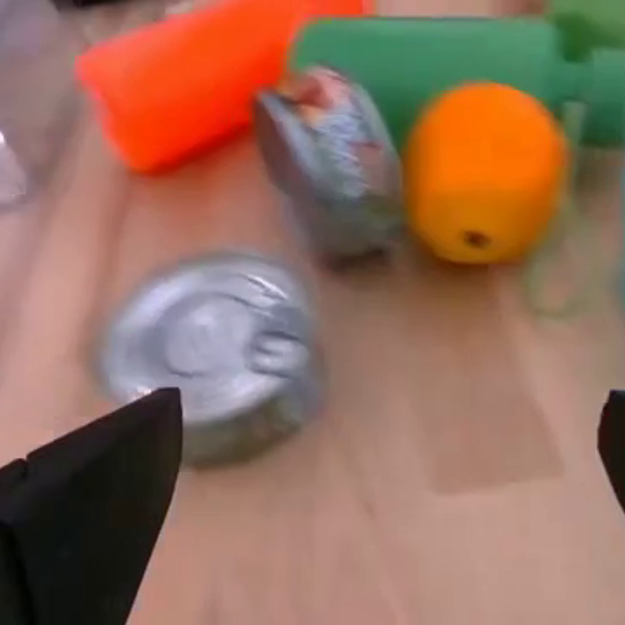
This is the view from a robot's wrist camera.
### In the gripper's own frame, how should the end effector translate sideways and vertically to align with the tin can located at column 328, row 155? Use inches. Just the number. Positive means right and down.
-0.5, -1.5

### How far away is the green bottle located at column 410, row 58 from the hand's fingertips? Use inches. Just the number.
8.4

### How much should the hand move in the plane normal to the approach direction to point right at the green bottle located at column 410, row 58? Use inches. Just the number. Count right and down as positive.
1.0, -3.1

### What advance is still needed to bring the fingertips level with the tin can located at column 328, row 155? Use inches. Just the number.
5.3

